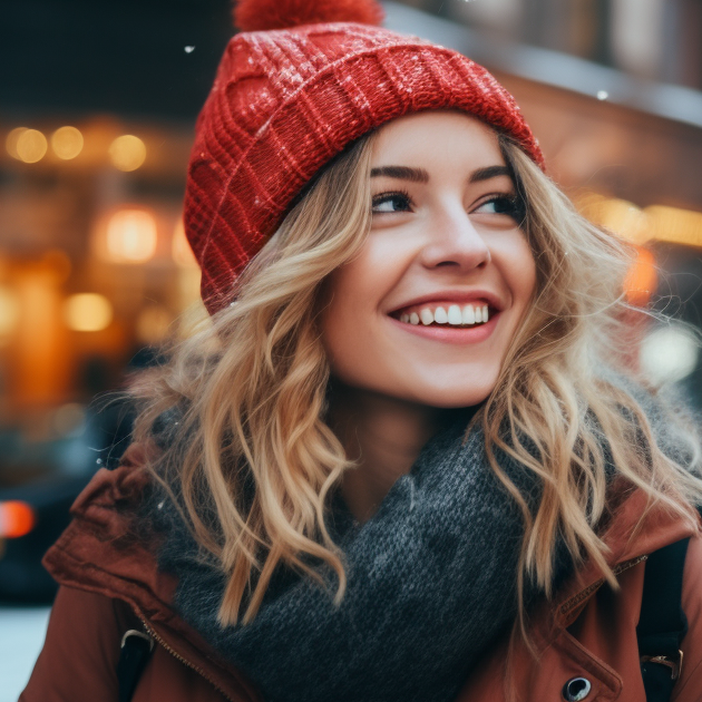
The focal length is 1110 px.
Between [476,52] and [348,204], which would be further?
[476,52]

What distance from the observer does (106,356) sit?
44.2ft

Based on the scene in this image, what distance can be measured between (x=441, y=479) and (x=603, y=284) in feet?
1.78

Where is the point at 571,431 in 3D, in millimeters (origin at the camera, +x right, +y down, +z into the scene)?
(351, 129, 1755)

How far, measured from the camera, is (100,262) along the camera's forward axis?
42.8 feet

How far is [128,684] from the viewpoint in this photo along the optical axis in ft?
5.82

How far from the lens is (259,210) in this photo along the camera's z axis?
1.99 meters

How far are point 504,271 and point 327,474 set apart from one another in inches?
18.3

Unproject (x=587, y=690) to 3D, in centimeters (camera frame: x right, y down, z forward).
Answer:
(33, 47, 152)

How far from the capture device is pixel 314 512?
6.00 ft

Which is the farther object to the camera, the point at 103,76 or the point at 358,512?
the point at 103,76

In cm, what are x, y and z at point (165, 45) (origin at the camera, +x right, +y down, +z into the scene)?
(-187, -308, 1145)

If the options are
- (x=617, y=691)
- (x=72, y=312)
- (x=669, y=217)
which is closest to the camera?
(x=617, y=691)

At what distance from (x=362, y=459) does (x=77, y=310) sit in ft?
39.1

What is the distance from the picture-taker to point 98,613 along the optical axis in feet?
6.17

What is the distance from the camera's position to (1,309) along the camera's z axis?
531 inches

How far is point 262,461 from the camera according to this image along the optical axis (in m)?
1.91

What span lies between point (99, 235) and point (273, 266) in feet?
37.4

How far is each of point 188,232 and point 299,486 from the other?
2.16ft

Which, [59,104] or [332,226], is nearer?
[332,226]

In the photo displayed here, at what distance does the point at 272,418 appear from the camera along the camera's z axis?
6.39ft

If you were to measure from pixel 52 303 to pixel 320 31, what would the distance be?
12069mm

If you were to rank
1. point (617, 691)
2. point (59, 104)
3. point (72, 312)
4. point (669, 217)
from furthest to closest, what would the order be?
point (669, 217) > point (72, 312) > point (59, 104) > point (617, 691)
